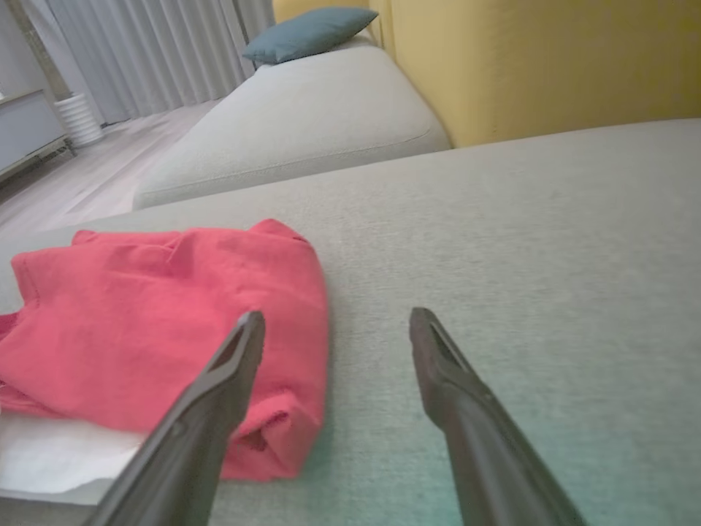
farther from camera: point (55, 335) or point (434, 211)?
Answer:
Point (434, 211)
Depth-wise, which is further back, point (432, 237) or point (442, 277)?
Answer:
Point (432, 237)
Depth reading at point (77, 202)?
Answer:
About 174.5 cm
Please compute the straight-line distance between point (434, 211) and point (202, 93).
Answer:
About 386.9 cm
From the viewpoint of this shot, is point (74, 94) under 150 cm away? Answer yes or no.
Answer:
No
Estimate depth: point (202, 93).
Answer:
About 347.4 cm
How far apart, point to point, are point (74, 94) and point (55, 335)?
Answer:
About 387.2 cm
